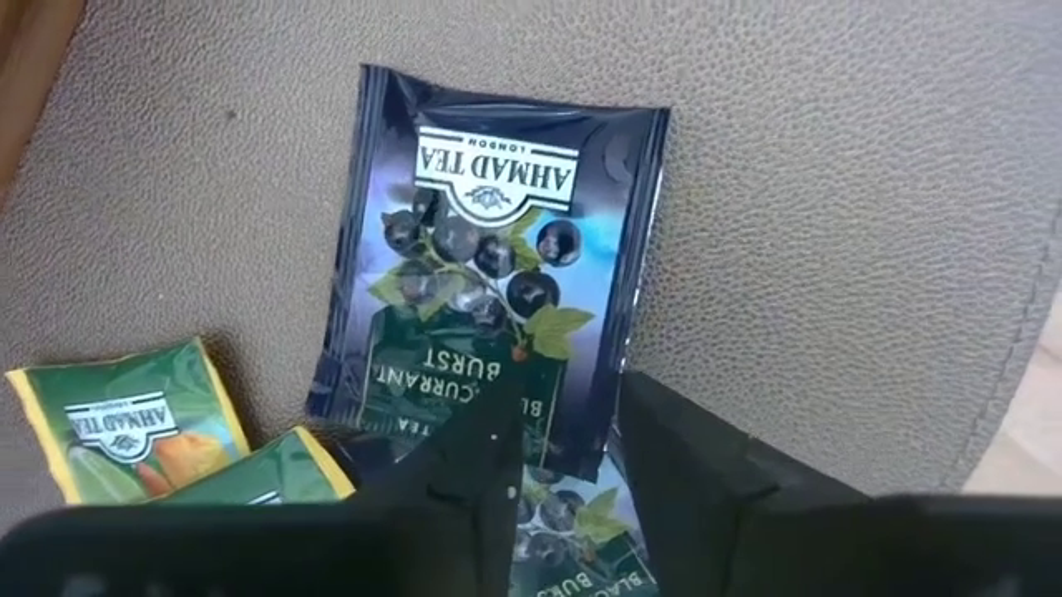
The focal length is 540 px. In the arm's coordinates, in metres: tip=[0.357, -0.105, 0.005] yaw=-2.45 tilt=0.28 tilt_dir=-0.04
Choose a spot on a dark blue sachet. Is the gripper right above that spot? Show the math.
Dark blue sachet: pixel (490, 282)
Where the gripper would land: (578, 393)
Offset right in the image ≈ -0.018 m
Offset up in the image ≈ 0.022 m
Image right, in the arm's axes = (cos(yaw), sin(yaw)) = (cos(-2.45), sin(-2.45)) = (-0.770, -0.638)
Image up, in the arm's axes = (-sin(yaw), cos(yaw)) = (0.638, -0.770)
Move = offset right × image right + offset up × image up = -0.018 × (-0.770, -0.638) + 0.022 × (0.638, -0.770) = (0.028, -0.005) m
Goal = tip + move = (0.357, -0.105) + (0.028, -0.005) = (0.385, -0.110) m
Length of the move = √(0.028² + (-0.005)²) = 0.028 m
Lined up (within 0.02 m)? 0.028 ≥ 0.02, so no
